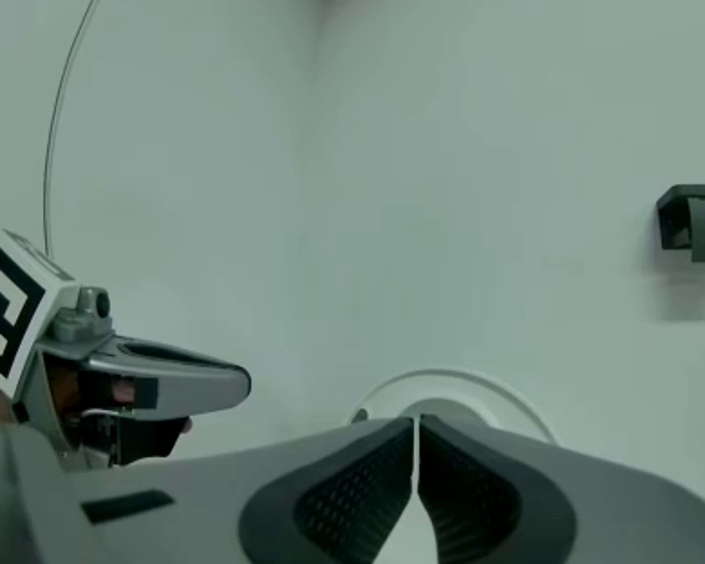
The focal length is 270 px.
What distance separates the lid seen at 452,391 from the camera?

31.9 centimeters.

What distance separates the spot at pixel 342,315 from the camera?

84.5 centimeters.

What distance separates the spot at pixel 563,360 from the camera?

43.2 centimeters.

